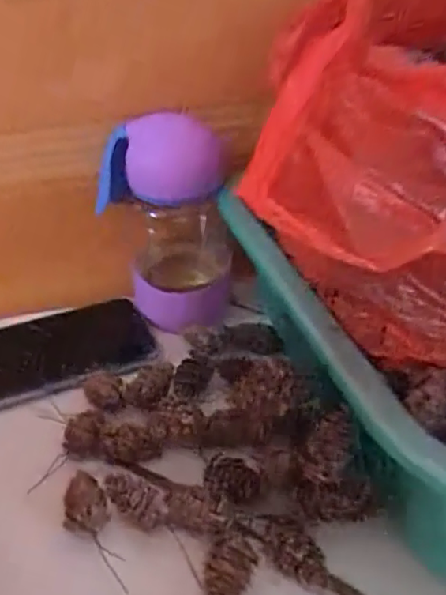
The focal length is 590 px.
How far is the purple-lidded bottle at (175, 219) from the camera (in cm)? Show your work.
Edges: (154, 112), (174, 332)
Actual span ≈ 16.0 cm
Span in the image = √((174 - 154)² + (332 - 112)²) = 221 px
Depth = focal length × actual span / span in the image = 590 × 16.0 / 221 = 42.7 cm
